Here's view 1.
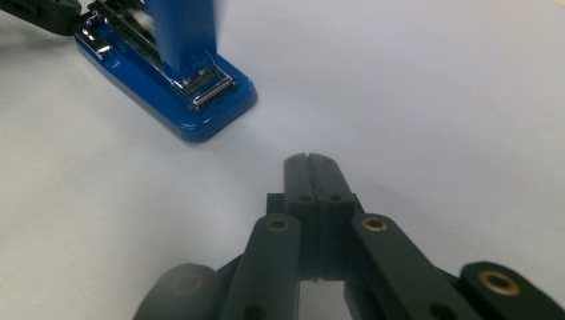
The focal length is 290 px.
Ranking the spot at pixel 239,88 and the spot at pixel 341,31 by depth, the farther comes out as the spot at pixel 341,31.
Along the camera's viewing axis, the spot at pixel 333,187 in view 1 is 3in out.
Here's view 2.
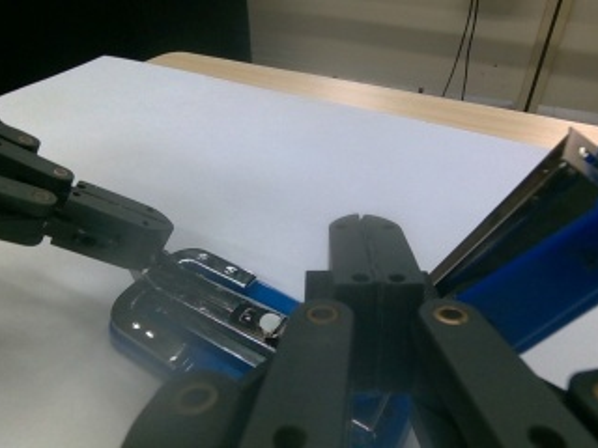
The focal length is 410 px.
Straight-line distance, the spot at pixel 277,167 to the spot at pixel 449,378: 9in.
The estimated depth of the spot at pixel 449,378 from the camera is 2in.
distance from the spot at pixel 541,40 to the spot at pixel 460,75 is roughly 9in
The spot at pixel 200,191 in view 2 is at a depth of 11in.
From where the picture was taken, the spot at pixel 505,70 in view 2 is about 49in away.
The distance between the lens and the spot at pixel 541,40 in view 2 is 45in.
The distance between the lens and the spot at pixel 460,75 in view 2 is 51in.
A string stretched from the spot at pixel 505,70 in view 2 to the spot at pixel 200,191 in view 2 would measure 51in.
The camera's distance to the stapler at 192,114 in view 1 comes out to 6in.
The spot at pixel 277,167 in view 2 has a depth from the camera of 11in.
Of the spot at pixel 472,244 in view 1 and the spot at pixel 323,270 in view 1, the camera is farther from the spot at pixel 472,244 in view 1.
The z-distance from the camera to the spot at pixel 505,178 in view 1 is 5in.
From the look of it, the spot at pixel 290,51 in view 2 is 60in from the camera.
